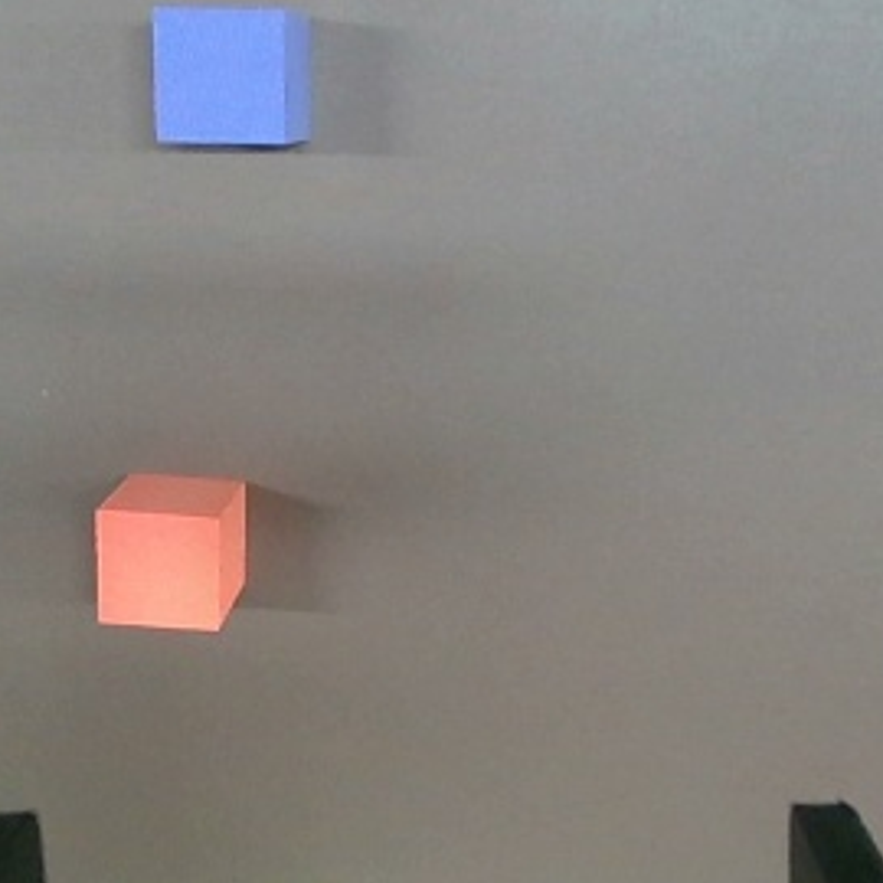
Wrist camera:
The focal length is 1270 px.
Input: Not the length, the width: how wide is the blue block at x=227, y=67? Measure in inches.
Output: 2.7 in
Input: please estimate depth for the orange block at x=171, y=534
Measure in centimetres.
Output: 62.1 cm
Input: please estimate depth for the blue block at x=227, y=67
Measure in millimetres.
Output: 567 mm
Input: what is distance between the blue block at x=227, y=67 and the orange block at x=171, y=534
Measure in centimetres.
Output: 22.7 cm
